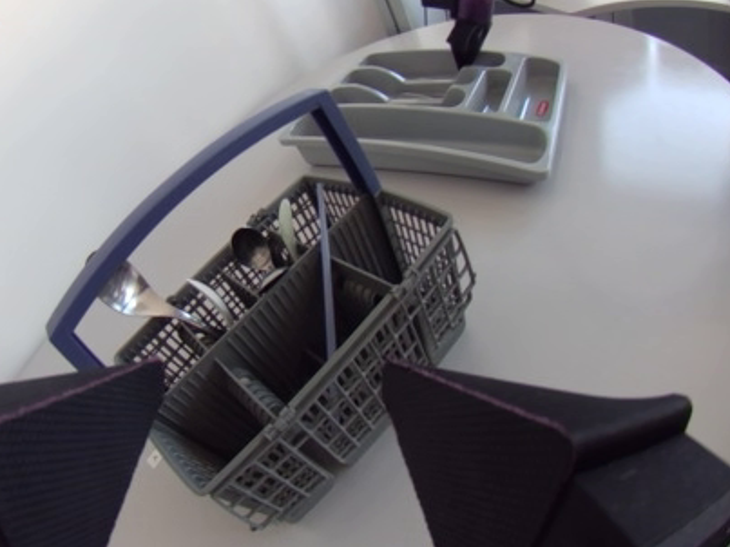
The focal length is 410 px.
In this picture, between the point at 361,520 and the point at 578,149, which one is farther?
the point at 578,149

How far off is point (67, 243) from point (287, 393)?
0.514 metres

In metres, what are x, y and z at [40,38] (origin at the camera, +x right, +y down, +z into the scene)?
(-0.488, -0.382, 0.417)

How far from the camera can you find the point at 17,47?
0.388 meters

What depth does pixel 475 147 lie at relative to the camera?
1.573 feet

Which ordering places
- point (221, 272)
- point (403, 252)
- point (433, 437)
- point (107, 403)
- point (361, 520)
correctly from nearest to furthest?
point (107, 403)
point (433, 437)
point (361, 520)
point (221, 272)
point (403, 252)

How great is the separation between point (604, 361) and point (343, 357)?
0.689 ft

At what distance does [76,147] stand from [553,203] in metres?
0.686

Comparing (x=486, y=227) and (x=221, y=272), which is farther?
(x=486, y=227)

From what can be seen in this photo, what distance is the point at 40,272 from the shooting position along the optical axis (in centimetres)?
50.9

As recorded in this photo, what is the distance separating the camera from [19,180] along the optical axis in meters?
0.450

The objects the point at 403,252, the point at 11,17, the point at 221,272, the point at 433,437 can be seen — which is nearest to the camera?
the point at 433,437

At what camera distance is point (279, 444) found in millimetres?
204

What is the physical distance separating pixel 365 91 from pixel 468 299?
41.6 centimetres

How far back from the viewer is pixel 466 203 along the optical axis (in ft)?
1.406

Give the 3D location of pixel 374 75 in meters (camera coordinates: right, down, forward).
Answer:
(0.027, -0.322, 0.620)

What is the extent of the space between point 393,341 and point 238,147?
141mm

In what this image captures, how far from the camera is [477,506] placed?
0.227ft

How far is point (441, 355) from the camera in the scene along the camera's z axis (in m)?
0.314

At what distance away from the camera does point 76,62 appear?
486mm

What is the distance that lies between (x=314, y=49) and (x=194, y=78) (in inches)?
15.75

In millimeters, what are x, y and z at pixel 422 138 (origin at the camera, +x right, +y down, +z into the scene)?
(81, -174, 517)

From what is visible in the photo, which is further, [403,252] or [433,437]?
[403,252]
